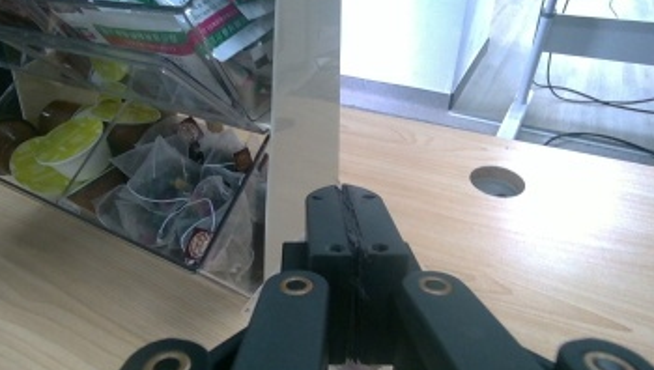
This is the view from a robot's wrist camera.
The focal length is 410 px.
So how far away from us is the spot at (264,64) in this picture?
Depth: 0.226 metres.
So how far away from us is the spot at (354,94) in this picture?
Depth: 1.976 metres.
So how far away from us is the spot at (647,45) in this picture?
Depth: 1.494 metres.
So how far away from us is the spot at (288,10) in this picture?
Depth: 0.219 metres.
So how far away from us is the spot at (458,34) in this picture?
Depth: 1.688 metres.
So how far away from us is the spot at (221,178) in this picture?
Depth: 0.269 metres.
